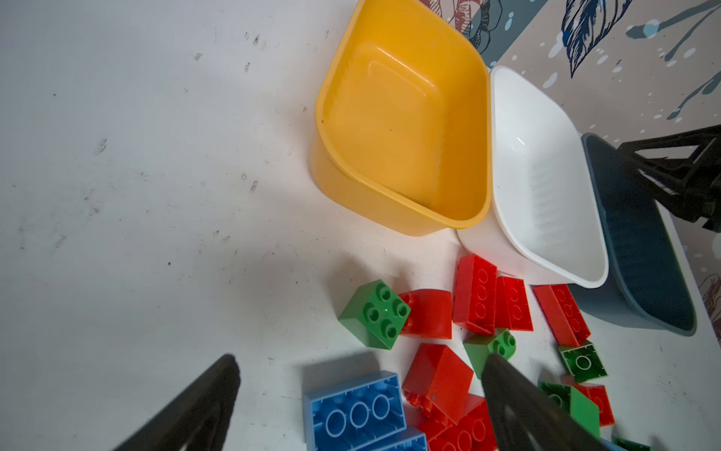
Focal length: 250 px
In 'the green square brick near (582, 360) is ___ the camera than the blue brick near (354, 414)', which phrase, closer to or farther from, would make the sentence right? Farther from
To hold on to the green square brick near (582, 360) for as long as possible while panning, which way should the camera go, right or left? Right
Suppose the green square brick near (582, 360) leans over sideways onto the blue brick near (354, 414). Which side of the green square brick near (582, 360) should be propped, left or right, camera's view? Left
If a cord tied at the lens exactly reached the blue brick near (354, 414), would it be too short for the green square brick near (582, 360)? Yes
